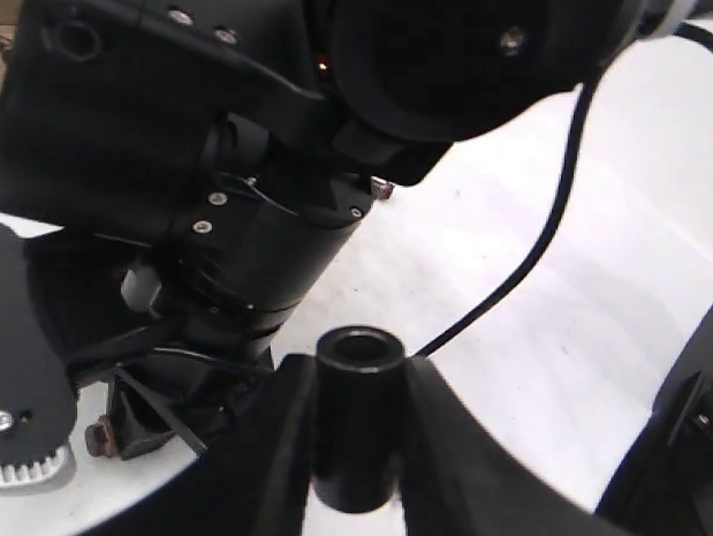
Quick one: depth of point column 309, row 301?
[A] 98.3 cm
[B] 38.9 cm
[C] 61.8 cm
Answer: [B]
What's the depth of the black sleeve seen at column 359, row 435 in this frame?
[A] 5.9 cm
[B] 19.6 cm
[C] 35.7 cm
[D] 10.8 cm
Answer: [D]
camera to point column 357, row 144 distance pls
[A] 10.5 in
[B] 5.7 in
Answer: [B]
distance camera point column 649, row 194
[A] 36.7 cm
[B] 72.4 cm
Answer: [B]
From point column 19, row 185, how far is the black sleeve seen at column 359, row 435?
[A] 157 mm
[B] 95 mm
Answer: [B]
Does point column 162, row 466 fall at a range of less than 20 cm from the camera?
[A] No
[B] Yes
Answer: [A]
